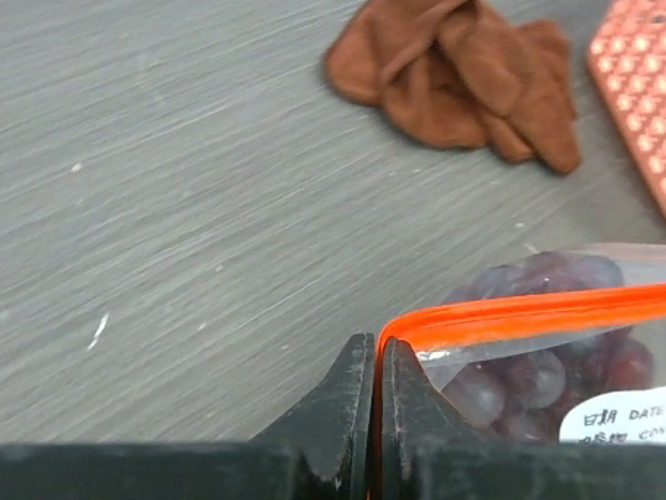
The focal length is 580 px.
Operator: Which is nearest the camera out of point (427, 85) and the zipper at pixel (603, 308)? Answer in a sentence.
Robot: Point (427, 85) and the zipper at pixel (603, 308) differ in depth, and the closer of them is the zipper at pixel (603, 308).
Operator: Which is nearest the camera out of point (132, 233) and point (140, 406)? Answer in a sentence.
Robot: Point (132, 233) and point (140, 406) differ in depth, and the closer of them is point (140, 406).
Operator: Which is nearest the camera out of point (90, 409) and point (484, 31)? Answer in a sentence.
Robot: Point (90, 409) and point (484, 31) differ in depth, and the closer of them is point (90, 409).
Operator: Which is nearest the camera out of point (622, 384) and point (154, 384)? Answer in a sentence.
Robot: Point (622, 384) and point (154, 384) differ in depth, and the closer of them is point (622, 384).
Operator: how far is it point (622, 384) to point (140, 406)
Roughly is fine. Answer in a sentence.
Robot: The distance separating point (622, 384) and point (140, 406) is roughly 10 inches.
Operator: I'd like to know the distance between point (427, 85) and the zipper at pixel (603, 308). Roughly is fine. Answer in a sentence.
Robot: As the crow flies, point (427, 85) to the zipper at pixel (603, 308) is 13 inches.
